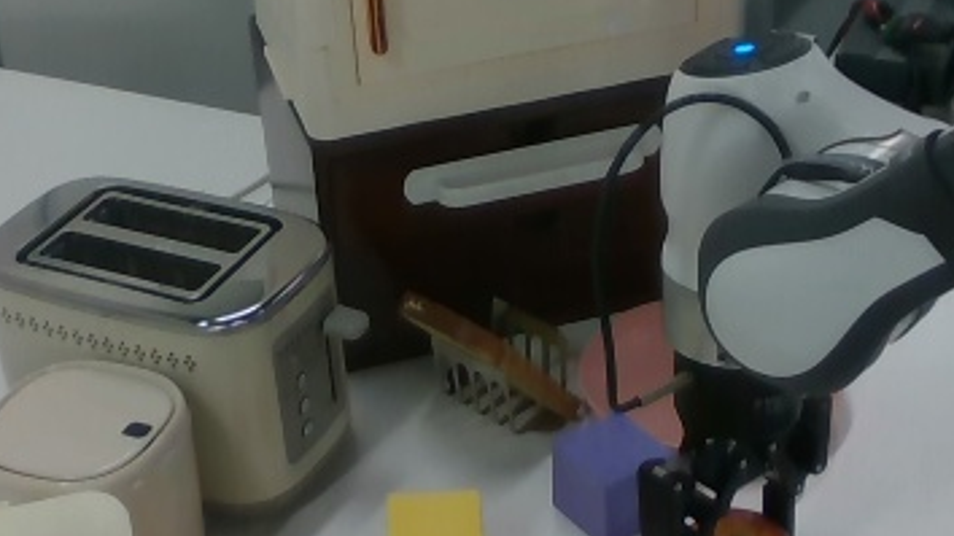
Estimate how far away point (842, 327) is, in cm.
75.4
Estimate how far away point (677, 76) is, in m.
0.873
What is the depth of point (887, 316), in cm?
74.4
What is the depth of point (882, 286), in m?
0.737
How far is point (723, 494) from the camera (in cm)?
98.1
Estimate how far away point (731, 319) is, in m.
0.784
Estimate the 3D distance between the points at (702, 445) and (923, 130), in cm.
23.7
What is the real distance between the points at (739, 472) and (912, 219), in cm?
29.9
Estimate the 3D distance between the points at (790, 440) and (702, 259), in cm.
28.3
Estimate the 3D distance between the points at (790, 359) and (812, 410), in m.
0.262
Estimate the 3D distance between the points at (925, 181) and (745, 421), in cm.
27.1
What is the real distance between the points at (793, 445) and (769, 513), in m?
0.047
